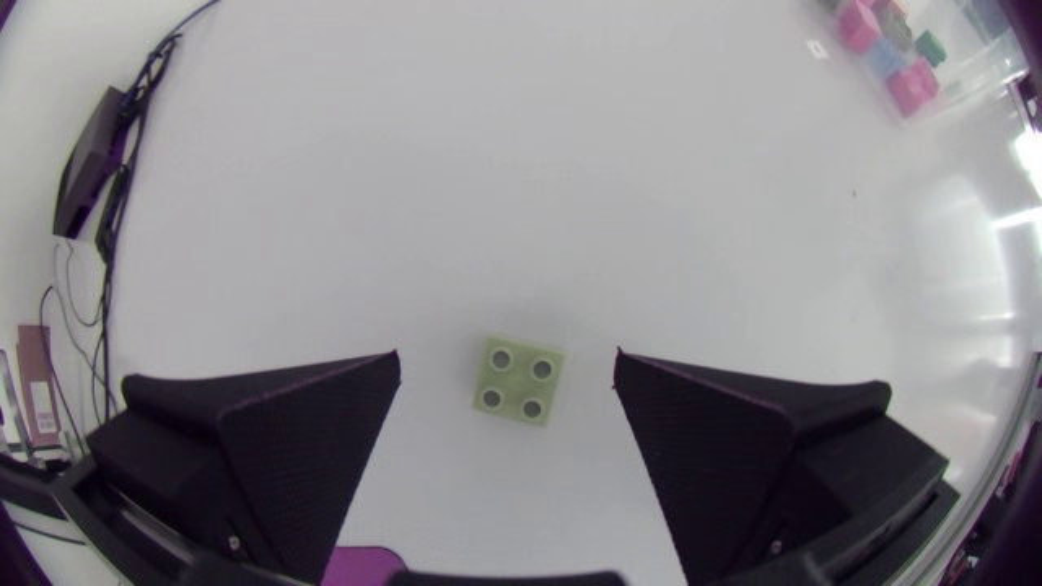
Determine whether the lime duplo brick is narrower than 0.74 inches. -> No
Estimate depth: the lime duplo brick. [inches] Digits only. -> 5.6
